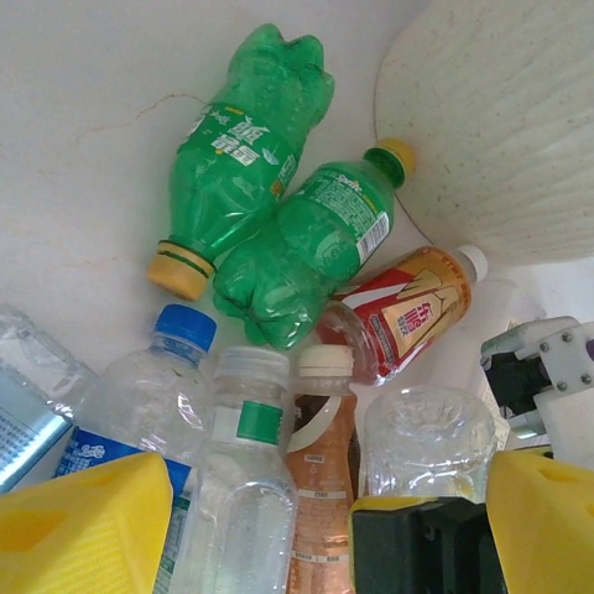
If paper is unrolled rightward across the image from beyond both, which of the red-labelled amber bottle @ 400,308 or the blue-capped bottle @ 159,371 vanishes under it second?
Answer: the red-labelled amber bottle
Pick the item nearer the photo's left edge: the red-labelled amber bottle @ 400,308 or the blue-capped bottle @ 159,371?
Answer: the blue-capped bottle
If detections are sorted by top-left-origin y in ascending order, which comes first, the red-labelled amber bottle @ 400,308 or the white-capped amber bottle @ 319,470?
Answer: the red-labelled amber bottle
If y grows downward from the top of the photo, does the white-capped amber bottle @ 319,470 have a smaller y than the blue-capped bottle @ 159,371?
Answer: no
